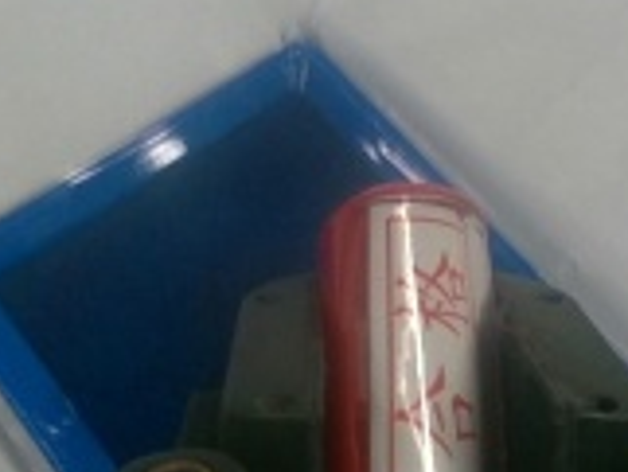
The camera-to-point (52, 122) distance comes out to 0.175 metres.
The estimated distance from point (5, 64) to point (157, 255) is 0.066 metres.
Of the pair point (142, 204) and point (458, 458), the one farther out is point (142, 204).
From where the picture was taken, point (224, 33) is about 0.188 metres away.
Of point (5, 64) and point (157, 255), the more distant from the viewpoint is point (5, 64).
